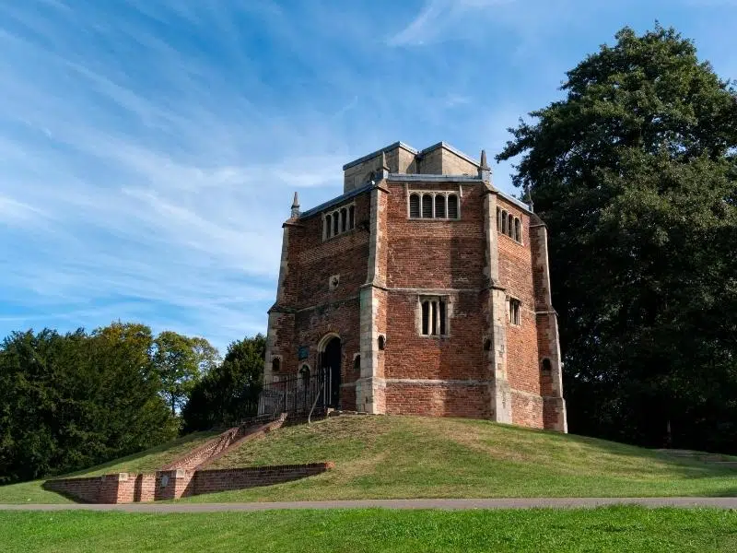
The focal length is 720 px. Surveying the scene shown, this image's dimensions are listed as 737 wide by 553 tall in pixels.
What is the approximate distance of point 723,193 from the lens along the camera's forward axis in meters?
31.1

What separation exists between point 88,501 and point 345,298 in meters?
12.3

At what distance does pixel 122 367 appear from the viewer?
36812mm

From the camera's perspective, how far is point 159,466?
22.0 meters

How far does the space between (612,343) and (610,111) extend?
11.0 meters

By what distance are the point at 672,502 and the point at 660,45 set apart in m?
32.4

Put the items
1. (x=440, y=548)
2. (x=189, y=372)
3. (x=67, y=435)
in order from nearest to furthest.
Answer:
1. (x=440, y=548)
2. (x=67, y=435)
3. (x=189, y=372)

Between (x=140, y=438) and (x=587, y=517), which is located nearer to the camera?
(x=587, y=517)

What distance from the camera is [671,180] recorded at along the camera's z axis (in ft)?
104

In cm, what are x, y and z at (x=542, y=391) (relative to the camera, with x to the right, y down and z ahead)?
(703, 465, 2912)

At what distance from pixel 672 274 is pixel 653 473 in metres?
14.8

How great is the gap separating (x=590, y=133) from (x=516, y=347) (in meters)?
12.7

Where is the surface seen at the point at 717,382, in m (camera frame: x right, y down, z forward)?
(13.37, 4.08, 27.56)

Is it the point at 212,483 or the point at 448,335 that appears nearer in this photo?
the point at 212,483

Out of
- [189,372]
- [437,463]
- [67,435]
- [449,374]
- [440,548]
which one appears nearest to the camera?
[440,548]

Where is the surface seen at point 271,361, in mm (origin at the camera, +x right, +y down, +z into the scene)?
(-4057, 3557, 30016)

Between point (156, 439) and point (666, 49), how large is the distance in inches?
1306

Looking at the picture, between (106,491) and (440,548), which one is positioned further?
(106,491)

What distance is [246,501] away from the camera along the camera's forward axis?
1475 cm

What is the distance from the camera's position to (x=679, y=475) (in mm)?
17625

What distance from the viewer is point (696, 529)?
803cm

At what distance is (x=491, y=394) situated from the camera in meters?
25.8

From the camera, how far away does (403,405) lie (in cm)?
2603
